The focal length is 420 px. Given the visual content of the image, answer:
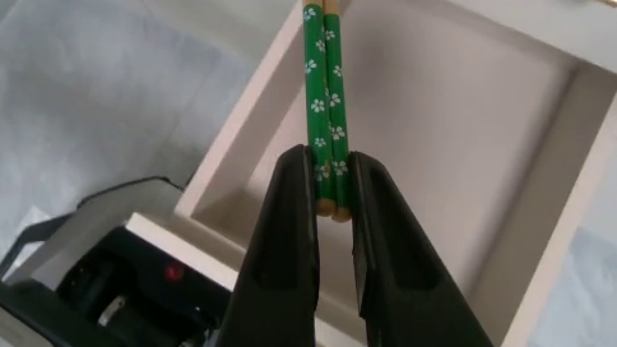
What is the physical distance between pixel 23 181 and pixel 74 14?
17.72 inches

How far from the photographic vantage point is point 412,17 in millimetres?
605

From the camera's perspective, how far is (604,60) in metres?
0.408

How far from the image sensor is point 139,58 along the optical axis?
1044mm

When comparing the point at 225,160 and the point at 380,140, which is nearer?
the point at 225,160

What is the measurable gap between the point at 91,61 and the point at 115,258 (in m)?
0.572

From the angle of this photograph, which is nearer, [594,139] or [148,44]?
[594,139]

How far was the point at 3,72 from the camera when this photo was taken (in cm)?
106.6

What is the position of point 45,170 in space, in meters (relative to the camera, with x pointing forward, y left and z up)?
(1.021, 0.655, 0.008)

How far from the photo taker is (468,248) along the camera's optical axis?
1.781 ft

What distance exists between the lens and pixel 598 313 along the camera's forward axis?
0.878m

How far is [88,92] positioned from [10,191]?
31.4 centimetres

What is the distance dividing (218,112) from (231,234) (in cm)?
52.8

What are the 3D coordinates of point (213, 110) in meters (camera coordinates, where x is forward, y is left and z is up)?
(1.011, 0.231, 0.153)

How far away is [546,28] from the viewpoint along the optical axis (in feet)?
1.322

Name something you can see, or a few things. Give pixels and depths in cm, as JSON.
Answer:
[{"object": "open drawer", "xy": [441, 135], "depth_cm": 57.1}]

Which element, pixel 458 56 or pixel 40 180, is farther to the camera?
pixel 40 180

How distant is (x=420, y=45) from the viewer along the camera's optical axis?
23.43 inches
